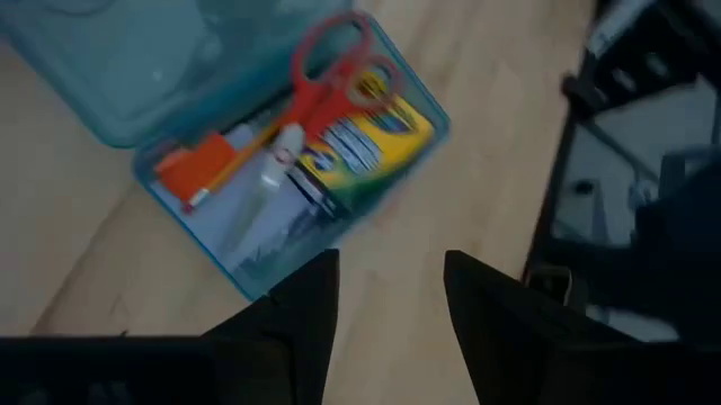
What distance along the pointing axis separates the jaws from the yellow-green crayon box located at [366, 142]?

17.0 centimetres

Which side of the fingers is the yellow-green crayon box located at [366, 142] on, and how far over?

0.8 centimetres to the left

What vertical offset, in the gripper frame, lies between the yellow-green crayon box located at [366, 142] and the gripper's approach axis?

0.8 centimetres up

